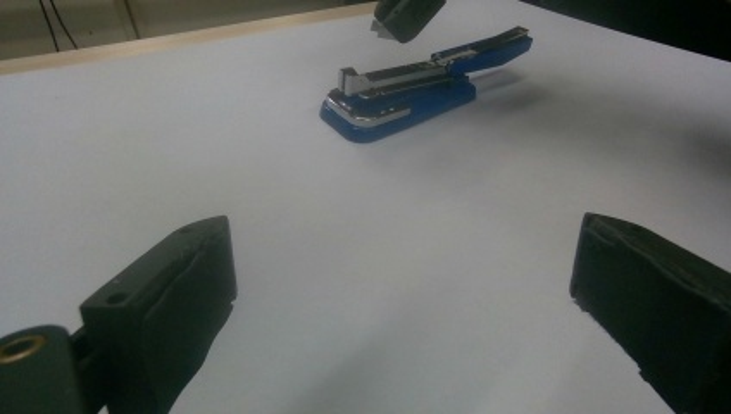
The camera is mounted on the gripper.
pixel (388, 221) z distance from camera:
0.212 m.
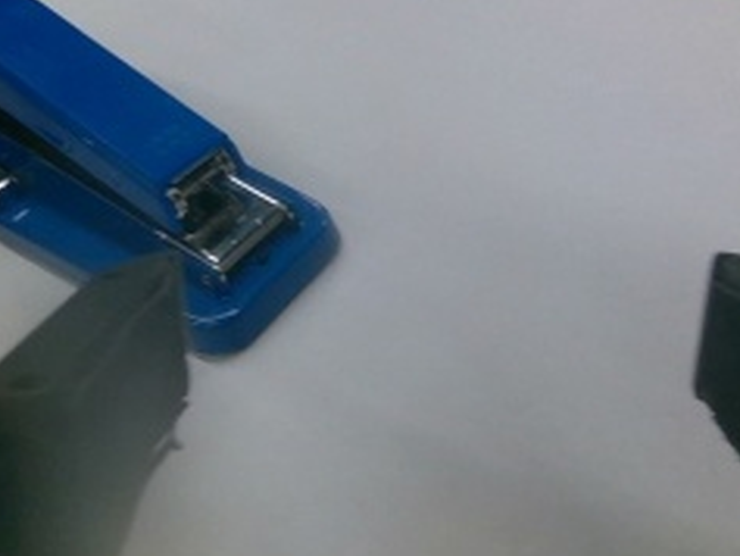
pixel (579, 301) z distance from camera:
0.161 m.
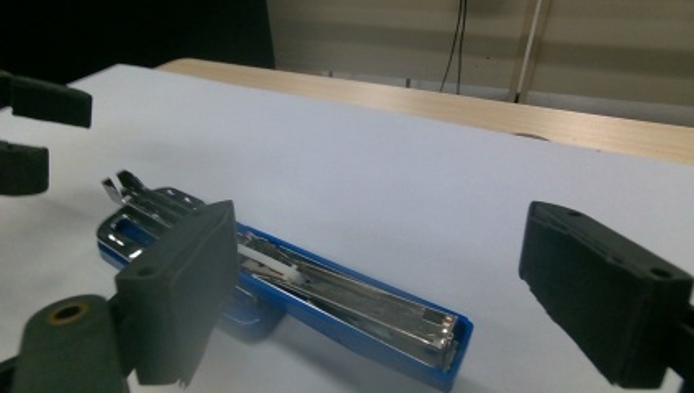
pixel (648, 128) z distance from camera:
0.311 m.
